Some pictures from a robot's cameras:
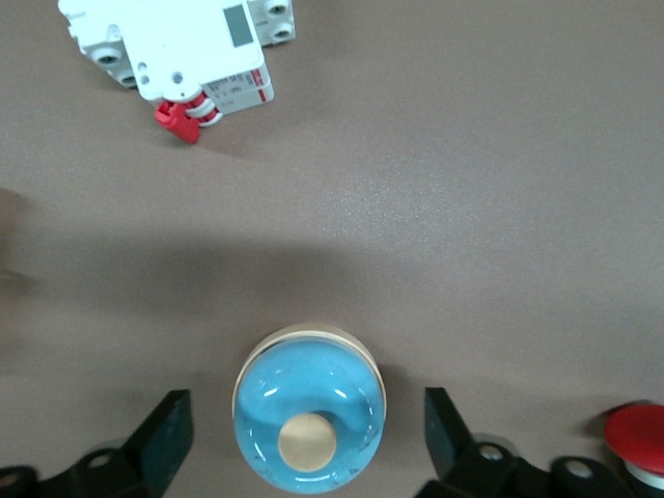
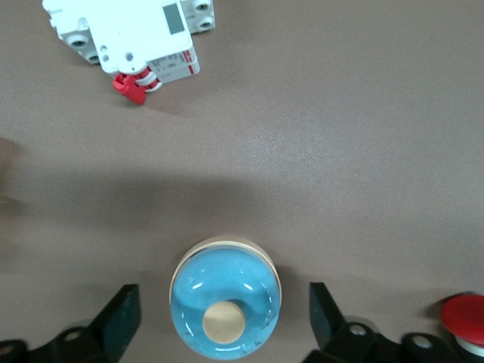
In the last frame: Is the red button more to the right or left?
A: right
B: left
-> A
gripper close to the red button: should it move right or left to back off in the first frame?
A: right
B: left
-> B
